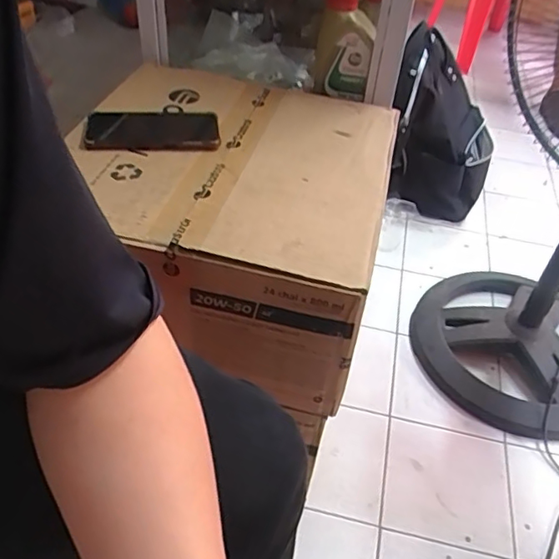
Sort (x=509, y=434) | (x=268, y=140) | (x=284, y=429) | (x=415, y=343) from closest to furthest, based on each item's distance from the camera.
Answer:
(x=284, y=429)
(x=268, y=140)
(x=509, y=434)
(x=415, y=343)

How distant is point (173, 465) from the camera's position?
0.925ft

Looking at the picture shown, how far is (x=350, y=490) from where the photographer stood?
34.62 inches

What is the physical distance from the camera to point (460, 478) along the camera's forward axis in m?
0.911

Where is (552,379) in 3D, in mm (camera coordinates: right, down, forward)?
(489, 179, 997)

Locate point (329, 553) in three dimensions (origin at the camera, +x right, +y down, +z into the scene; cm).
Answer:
(7.4, 40.2, 81.6)

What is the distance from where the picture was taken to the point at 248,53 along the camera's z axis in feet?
3.123

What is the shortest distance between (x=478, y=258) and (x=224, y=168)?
95.6 cm

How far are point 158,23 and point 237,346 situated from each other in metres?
0.551

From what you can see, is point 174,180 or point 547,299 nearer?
point 174,180

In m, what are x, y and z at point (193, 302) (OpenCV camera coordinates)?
(-0.091, 0.025, 0.596)

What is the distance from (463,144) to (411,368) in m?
0.703

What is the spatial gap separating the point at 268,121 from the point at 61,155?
55.6 centimetres

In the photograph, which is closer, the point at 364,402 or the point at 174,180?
the point at 174,180

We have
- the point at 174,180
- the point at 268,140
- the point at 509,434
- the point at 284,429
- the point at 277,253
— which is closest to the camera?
the point at 284,429

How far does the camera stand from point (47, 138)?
23.3 centimetres

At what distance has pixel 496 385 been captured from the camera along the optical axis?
1.050 metres

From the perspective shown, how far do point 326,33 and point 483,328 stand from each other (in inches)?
24.54

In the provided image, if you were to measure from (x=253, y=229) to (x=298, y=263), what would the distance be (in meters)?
0.070

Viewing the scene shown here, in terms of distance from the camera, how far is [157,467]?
0.278 metres

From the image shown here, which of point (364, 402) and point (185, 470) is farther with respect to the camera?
point (364, 402)

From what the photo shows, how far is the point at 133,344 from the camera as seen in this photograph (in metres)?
0.297

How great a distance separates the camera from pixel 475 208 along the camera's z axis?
4.721ft
